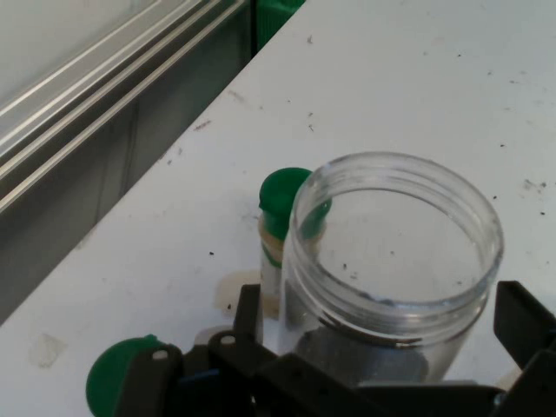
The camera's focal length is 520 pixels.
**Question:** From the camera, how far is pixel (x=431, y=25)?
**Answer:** Around 60 centimetres.

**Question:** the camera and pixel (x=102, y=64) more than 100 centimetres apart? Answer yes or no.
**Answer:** No.

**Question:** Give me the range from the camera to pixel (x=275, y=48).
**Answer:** Around 56 centimetres.

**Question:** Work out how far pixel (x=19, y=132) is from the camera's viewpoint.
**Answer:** Around 47 centimetres.

